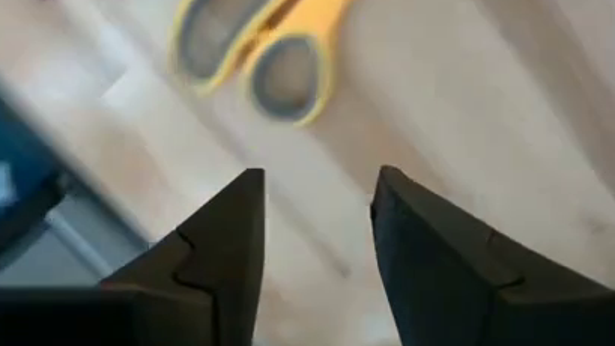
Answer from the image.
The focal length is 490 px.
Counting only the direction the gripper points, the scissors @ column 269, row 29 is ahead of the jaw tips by 0.113m.
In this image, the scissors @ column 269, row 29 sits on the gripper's left.
